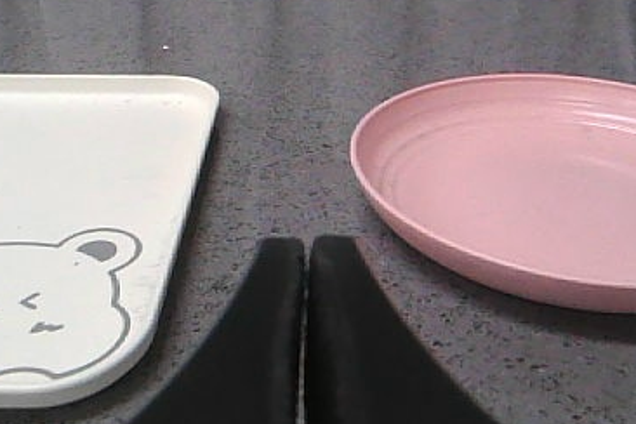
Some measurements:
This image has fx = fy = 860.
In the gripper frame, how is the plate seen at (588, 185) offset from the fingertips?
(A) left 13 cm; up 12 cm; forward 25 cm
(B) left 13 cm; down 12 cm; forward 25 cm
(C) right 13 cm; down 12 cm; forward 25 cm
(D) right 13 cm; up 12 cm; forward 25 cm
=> (C)
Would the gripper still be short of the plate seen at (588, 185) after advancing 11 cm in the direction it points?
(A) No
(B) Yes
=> (B)
